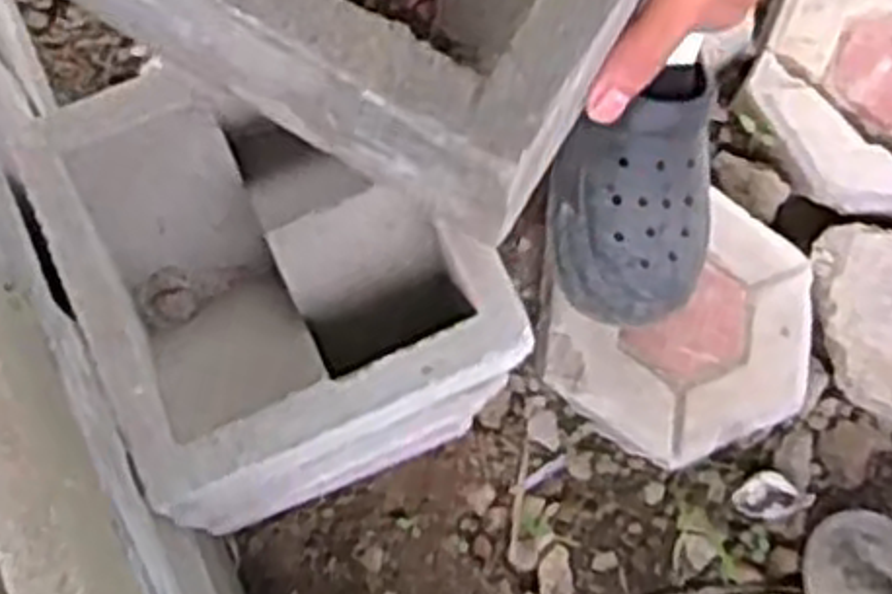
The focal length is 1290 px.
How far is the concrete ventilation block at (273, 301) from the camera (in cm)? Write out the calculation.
Opposite edges: (149, 65), (329, 495)
Real span ~ 23.2 cm
Apparent span = sqrt((329 - 149)**2 + (495 - 65)**2) = 466 px
Depth = focal length * real span / apparent span = 1290 * 23.2 / 466 = 64.2 cm
